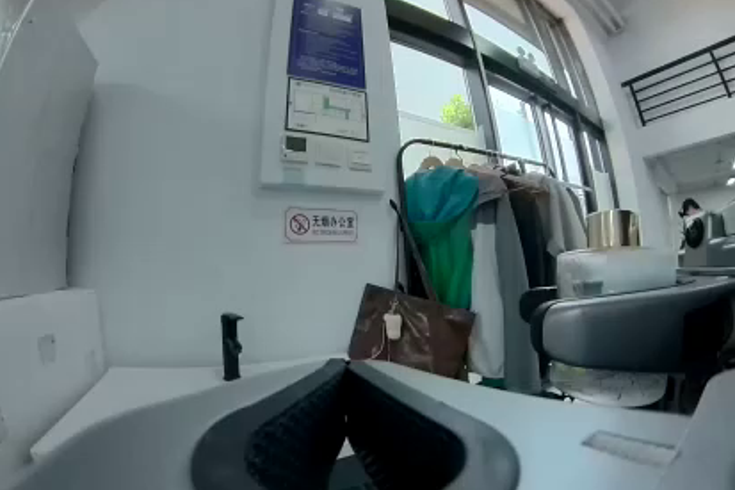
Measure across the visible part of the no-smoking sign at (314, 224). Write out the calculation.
Physical size ≈ 23.4 cm
Edges: (285, 224), (356, 224)
Size in pixels = 356 − 285 = 71 px
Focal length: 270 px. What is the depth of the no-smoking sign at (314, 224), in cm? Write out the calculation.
Depth = focal length × physical size / size in pixels = 270 × 23.4 / 71 = 89.0 cm
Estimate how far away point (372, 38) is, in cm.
95.8
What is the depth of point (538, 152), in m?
1.86
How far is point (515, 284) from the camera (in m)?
0.71
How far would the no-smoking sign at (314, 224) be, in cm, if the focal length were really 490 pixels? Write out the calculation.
Depth = focal length × physical size / size in pixels = 490 × 23.4 / 71 = 161.5 cm
